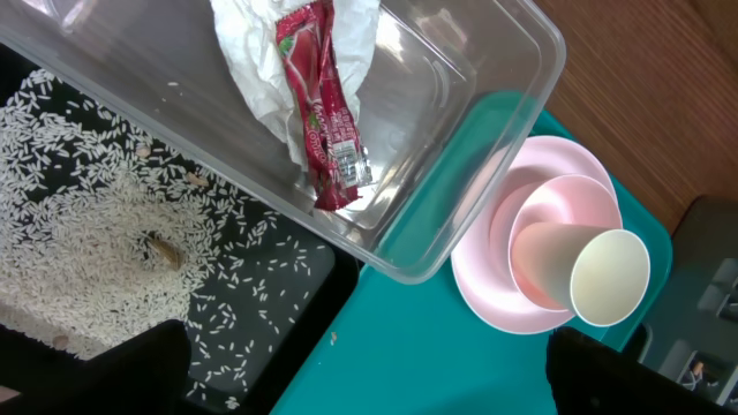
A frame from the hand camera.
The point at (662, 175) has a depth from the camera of 0.412m.
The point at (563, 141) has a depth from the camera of 0.338m.
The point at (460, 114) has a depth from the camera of 0.318m.
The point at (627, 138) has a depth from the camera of 0.392m.
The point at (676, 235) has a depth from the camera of 0.424m.
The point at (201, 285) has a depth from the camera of 0.286m.
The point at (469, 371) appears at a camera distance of 0.366m.
